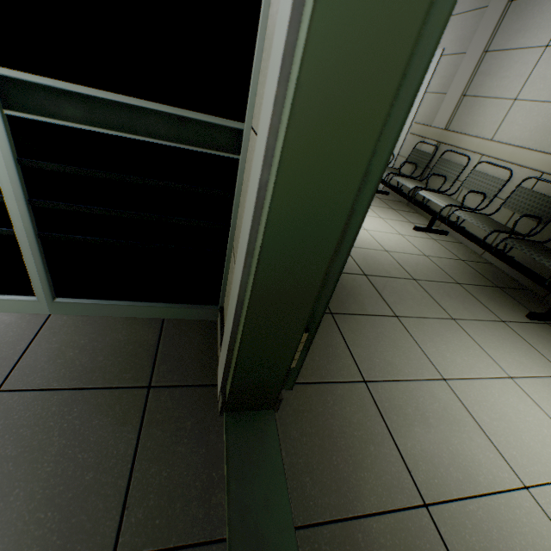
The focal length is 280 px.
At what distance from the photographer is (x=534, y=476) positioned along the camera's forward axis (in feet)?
3.83

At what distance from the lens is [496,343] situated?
191cm

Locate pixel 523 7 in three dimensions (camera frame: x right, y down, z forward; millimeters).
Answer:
(2853, -3091, 3176)

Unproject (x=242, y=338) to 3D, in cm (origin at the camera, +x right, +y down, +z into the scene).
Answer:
(-10, 20, 85)

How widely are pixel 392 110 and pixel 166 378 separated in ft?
3.98

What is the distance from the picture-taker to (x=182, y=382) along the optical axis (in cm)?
116

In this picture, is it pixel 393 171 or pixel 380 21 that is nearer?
pixel 380 21

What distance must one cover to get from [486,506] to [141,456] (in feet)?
4.15

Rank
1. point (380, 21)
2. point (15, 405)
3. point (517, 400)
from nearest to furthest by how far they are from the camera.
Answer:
point (380, 21), point (15, 405), point (517, 400)

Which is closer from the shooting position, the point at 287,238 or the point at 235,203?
the point at 287,238

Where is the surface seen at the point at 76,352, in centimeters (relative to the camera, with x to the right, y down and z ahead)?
(-85, 33, 117)

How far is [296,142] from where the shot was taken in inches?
21.7

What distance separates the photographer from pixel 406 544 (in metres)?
0.88

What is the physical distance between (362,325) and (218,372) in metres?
0.98

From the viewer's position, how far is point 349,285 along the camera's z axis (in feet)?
6.97

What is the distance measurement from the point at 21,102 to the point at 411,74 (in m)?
1.12

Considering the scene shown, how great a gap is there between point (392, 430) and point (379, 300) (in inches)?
39.8

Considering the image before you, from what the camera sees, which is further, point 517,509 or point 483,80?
point 483,80

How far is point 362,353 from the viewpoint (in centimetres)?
154

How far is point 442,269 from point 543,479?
6.39ft

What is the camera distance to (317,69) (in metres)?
0.49

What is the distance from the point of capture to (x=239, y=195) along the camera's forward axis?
1.13 m

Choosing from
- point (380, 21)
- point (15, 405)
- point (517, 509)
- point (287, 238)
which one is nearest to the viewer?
point (380, 21)
